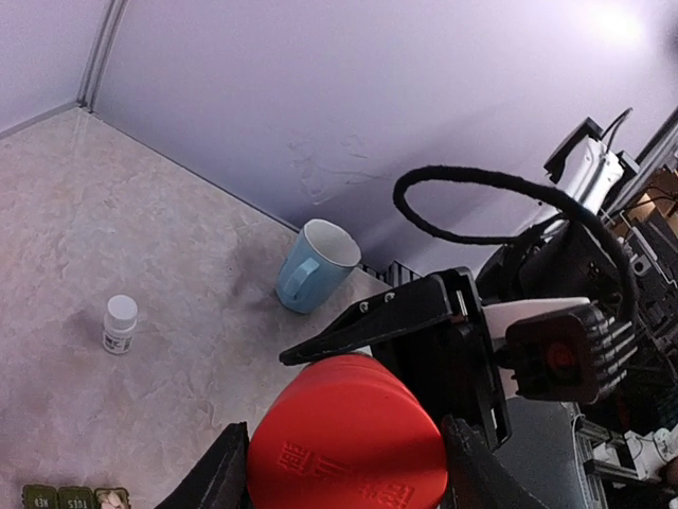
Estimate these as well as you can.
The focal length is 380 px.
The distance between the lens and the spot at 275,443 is 0.079m.
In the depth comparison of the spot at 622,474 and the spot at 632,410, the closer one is the spot at 622,474.
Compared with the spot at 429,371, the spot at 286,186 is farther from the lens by 0.518m.
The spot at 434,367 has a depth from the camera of 0.180m.
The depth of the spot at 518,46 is 0.507m.
